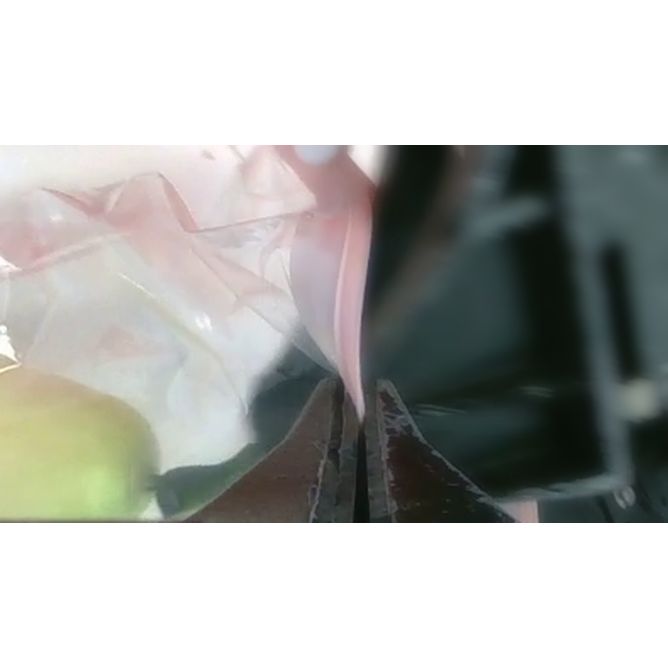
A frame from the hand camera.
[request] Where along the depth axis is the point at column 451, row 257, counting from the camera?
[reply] 15.4 centimeters.
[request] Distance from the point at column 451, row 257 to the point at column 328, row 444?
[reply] 6.2 centimeters.
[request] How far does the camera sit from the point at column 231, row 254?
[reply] 36.7 centimeters.
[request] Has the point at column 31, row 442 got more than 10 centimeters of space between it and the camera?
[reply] Yes.
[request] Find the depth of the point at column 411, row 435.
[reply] 11.0 centimeters.
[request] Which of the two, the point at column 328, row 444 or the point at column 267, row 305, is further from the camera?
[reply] The point at column 267, row 305.
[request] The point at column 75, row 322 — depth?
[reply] 34.9 centimeters.
